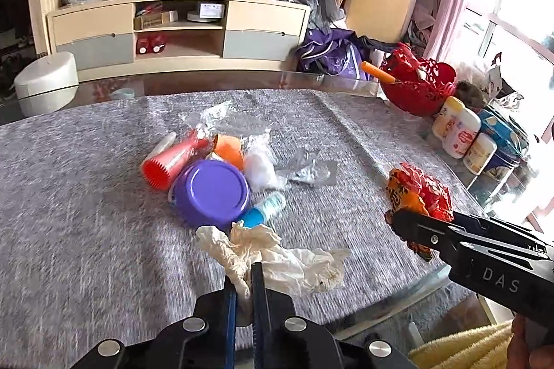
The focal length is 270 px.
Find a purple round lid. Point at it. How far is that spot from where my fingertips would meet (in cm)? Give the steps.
Where the fingertips would meet: at (245, 274), depth ≈ 13.1 cm
Purple round lid: at (211, 194), depth ≈ 25.7 cm
Ahead = object depth - fingertip depth = 25.7 - 13.1 = 12.6 cm
Right of the fingertips ≈ -3.2 cm
Down from the fingertips ≈ -4.2 cm
Straight-line distance = √(ahead² + right² + down²) = √(12.6² + (-3.2)² + (-4.2)²) = 13.7 cm
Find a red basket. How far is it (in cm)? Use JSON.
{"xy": [413, 94], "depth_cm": 49.0}
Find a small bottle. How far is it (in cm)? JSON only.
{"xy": [452, 106], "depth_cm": 43.8}
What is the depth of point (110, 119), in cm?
36.3
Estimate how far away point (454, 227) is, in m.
0.12
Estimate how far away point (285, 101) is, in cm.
46.1
